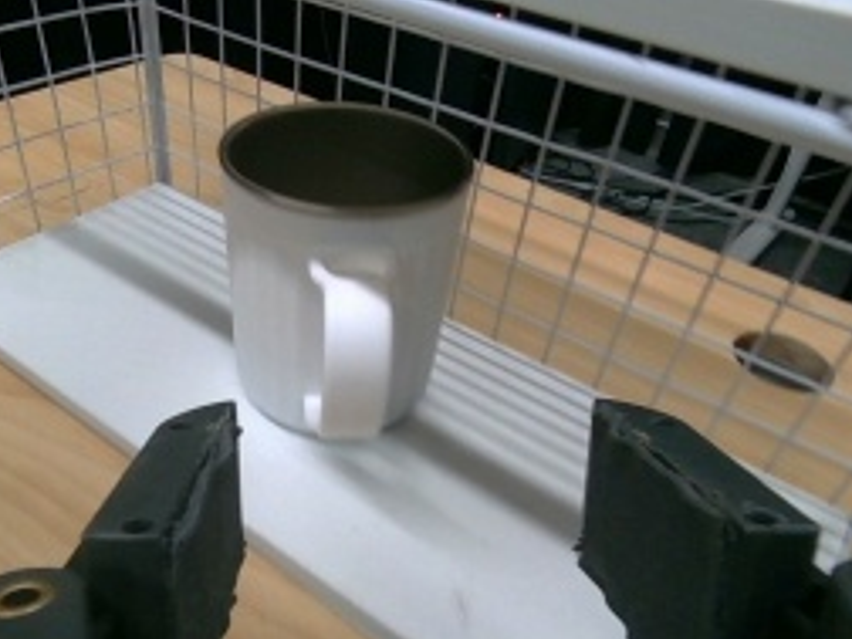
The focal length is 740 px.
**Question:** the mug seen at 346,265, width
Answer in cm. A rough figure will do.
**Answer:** The breadth of the mug seen at 346,265 is about 8 cm.

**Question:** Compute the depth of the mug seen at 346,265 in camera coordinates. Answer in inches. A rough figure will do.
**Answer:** The camera sees the mug seen at 346,265 at a depth of 9 in.

